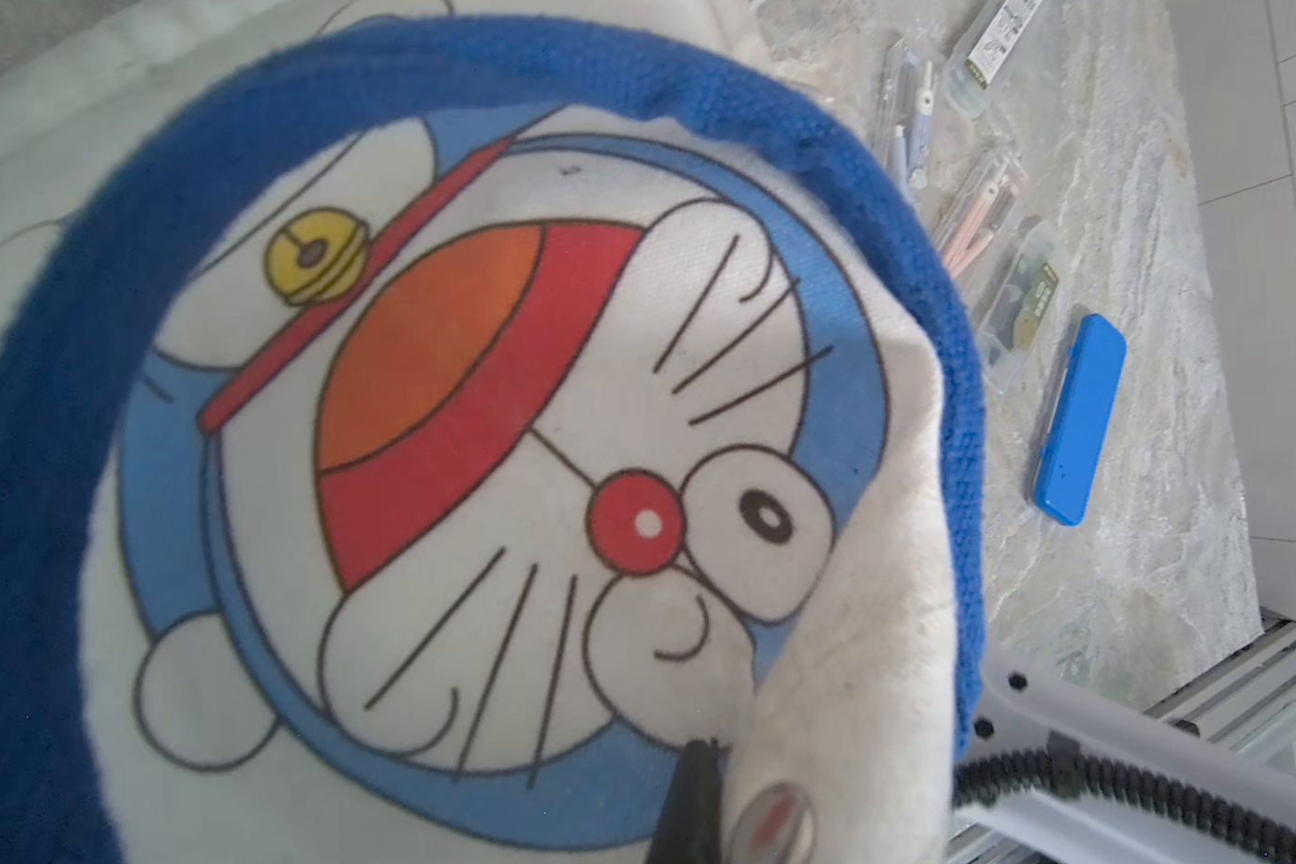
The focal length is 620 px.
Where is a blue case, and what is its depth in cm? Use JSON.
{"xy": [1099, 347], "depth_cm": 48.8}
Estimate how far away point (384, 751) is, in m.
0.126
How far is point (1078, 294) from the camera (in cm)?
50.3
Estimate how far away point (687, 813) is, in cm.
7.5
